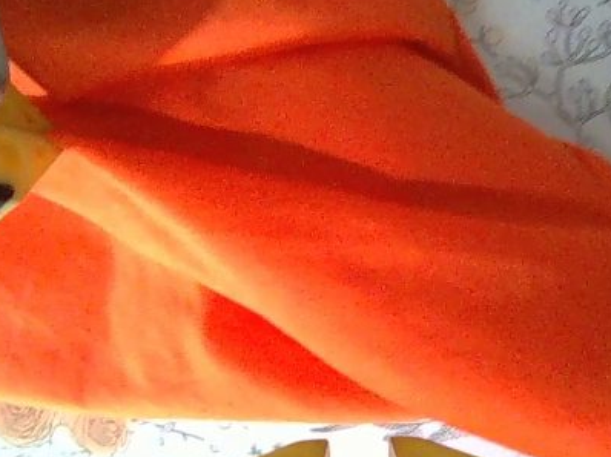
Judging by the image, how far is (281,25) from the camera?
182 millimetres

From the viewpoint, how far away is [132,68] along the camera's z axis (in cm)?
19.2

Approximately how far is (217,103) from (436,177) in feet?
0.239

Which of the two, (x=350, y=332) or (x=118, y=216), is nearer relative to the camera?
(x=350, y=332)

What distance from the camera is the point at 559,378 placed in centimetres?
16.1

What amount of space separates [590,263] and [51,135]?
0.562 feet

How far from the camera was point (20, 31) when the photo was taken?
19.2cm

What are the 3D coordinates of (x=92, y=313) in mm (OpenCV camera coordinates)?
(-84, 34, 243)

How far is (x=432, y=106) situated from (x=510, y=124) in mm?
25

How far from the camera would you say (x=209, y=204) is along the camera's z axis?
0.185 metres

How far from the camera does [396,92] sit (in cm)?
18.5

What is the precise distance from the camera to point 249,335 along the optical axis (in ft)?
0.703

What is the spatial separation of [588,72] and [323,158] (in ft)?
0.349

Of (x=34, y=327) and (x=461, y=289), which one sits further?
(x=34, y=327)

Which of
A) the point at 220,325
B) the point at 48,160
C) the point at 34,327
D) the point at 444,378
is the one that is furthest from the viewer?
the point at 34,327

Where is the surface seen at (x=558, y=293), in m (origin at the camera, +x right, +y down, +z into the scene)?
(0.072, 0.019, 0.166)

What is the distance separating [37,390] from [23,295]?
3.9 cm

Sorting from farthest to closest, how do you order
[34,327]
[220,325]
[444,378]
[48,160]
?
1. [34,327]
2. [220,325]
3. [48,160]
4. [444,378]

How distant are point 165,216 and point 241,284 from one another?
1.27 inches

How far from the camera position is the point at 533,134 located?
7.24 inches

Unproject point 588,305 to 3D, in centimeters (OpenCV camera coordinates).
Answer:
(8.1, 2.2, 16.4)

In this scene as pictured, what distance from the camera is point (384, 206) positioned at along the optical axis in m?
0.178
